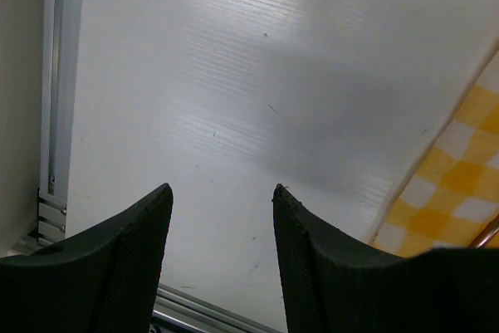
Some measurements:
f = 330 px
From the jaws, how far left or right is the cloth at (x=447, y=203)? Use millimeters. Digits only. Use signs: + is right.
174

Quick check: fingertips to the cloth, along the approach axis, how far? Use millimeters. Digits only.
49

